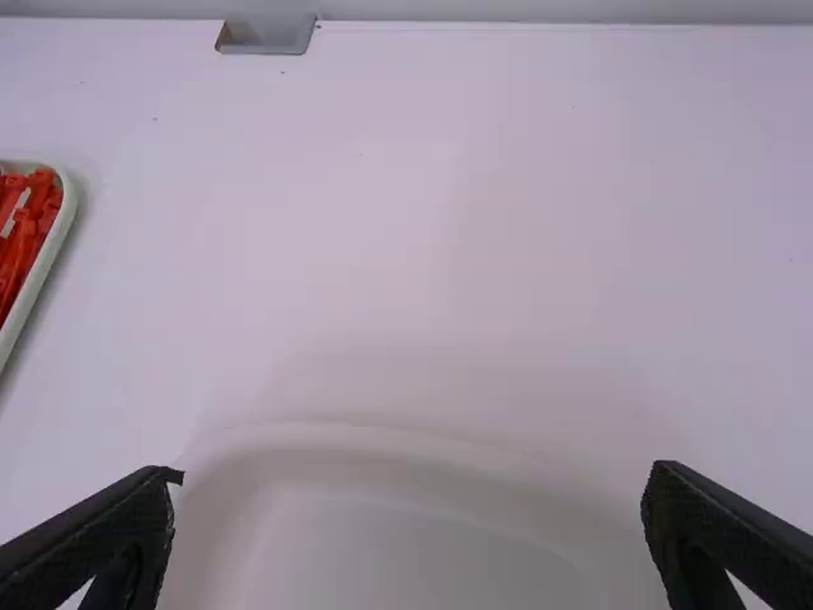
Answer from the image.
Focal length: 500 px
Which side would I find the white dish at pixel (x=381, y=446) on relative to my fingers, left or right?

Hmm, left.

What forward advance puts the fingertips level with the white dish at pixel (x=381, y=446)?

The white dish at pixel (x=381, y=446): 6.9 cm.

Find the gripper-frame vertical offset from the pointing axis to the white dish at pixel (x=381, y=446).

Move 4.8 cm down.

